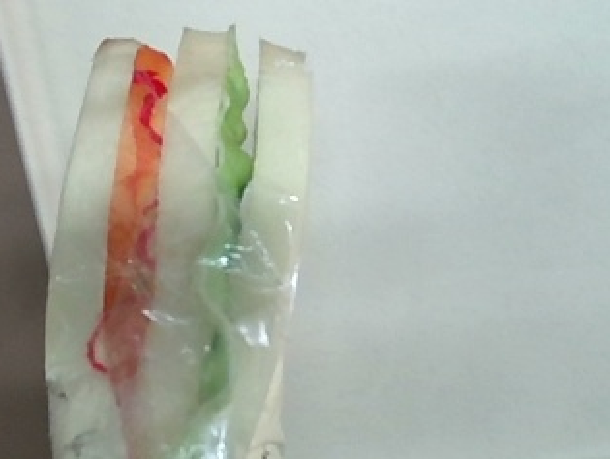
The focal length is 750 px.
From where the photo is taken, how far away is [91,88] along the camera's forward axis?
151 millimetres

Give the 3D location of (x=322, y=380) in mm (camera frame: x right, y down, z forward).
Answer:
(6, 59, 297)

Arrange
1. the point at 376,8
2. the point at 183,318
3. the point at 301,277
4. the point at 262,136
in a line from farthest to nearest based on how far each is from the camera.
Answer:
1. the point at 301,277
2. the point at 376,8
3. the point at 262,136
4. the point at 183,318

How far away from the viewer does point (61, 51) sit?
27.1 cm

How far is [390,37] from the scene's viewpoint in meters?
0.27

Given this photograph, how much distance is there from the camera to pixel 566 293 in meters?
0.29

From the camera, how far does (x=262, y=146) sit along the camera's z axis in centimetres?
14.8

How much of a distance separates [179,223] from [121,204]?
0.037 ft

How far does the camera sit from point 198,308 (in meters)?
0.13

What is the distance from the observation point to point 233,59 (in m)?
0.16

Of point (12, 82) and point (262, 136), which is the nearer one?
point (262, 136)

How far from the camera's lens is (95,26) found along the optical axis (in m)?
0.27

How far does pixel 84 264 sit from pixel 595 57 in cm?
21.0

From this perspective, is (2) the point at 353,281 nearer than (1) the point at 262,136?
No

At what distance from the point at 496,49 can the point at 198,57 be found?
144mm

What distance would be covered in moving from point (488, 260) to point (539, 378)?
0.167 feet

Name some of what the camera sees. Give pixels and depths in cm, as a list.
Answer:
- tray (535,138): 27.7 cm
- sandwich (175,314): 12.5 cm

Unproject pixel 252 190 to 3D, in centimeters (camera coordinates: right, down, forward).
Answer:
(-1.0, -0.7, 14.1)
